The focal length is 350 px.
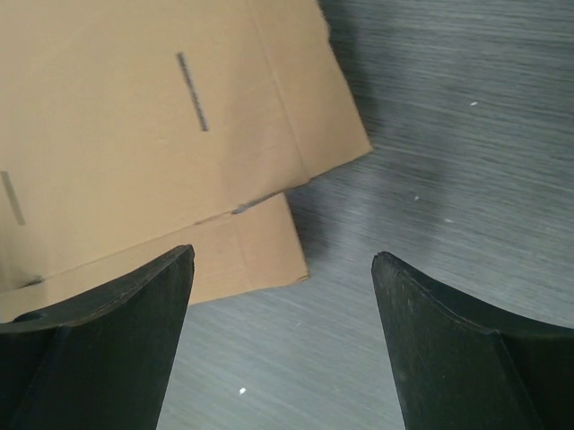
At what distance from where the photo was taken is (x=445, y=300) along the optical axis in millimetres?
90

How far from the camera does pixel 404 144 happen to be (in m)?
0.201

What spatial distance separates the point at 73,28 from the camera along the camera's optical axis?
288 millimetres

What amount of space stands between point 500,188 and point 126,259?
0.287 m

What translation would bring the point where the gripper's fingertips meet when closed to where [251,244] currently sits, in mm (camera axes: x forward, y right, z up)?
(101, -23, -3)

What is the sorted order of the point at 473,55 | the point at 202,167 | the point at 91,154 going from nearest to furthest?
the point at 473,55 → the point at 202,167 → the point at 91,154

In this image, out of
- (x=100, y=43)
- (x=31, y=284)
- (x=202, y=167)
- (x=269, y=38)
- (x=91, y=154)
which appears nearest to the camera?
(x=269, y=38)

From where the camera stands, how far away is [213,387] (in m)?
0.293

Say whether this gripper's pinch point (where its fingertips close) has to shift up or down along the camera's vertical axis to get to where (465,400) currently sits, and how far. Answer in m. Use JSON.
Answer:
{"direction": "down", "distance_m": 0.022}

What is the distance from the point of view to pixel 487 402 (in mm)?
67

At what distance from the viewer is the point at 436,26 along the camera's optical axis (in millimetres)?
184

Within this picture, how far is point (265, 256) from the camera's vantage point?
246 millimetres

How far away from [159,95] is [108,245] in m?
0.144

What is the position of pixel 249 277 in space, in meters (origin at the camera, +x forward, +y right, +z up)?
(0.254, -0.028, -0.045)

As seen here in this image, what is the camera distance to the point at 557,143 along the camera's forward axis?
0.564ft

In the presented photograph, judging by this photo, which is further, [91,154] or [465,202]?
[91,154]

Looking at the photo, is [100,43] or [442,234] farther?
[100,43]

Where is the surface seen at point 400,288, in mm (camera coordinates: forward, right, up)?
(114, 36, -24)

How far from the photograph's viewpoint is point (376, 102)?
20.3cm

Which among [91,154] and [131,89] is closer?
[131,89]

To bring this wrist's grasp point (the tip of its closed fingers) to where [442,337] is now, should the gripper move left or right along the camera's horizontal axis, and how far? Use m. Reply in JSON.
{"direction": "right", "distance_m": 0.040}

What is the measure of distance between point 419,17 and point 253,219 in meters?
0.156

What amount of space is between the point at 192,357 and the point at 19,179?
25.3 cm

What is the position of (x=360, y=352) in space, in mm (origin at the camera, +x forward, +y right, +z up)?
(233, 48, -92)

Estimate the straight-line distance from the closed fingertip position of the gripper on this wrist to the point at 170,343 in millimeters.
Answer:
54

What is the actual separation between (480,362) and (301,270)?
172 mm

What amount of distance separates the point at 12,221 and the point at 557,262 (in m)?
0.472
